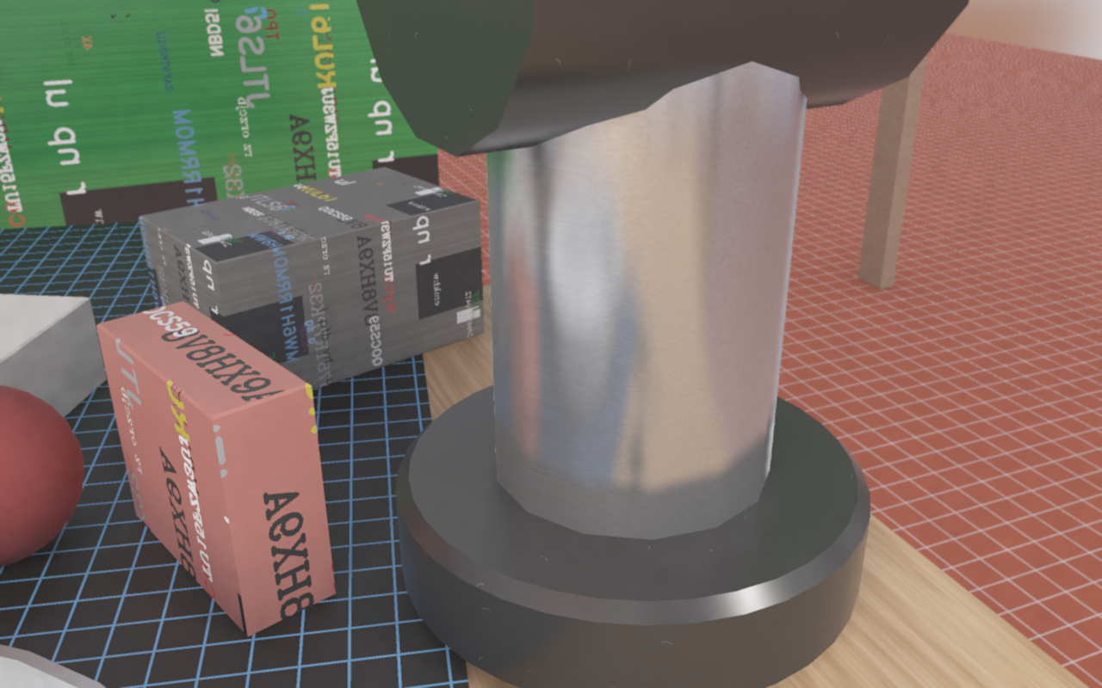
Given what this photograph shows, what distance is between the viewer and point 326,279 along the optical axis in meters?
0.410

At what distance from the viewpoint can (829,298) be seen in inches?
83.86

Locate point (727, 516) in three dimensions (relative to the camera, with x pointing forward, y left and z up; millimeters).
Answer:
(275, -48, -47)

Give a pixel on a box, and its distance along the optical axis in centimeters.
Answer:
[221,461], 26.0 centimeters

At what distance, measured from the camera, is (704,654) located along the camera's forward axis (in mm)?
248

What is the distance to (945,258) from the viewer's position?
2.355 meters

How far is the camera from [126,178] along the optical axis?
70.7 cm

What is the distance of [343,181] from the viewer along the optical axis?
0.479 meters

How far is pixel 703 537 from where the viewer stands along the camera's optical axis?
0.879ft

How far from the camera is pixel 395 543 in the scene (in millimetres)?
325

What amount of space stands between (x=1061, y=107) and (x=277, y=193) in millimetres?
4127

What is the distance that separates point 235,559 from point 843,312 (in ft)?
6.297

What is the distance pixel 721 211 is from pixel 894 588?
0.142m

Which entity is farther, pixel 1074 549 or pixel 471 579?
pixel 1074 549

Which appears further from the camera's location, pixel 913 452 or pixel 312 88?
pixel 913 452

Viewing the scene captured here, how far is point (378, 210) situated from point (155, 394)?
0.562ft

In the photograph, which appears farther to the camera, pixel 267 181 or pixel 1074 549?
pixel 1074 549

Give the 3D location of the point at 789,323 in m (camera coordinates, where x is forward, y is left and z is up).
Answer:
(2.011, -0.476, 0.040)
